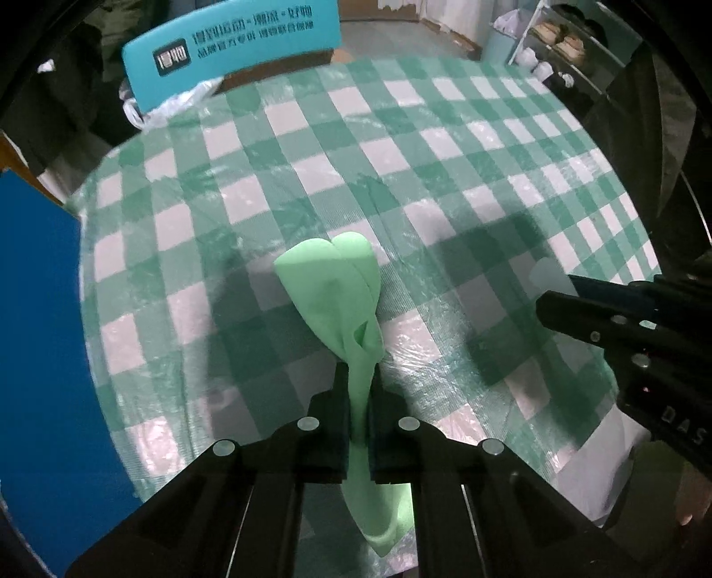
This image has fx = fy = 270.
Prompt: What's the distance from my viewpoint to the spot at (374, 506)? Measure in metres. Return JSON.
Response: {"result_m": 0.097}

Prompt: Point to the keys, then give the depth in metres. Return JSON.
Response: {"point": null, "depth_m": null}

Prompt: Find the distance between the spot at (520, 326) and the camera. Measure in metres. Return JSON.
Response: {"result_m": 0.168}

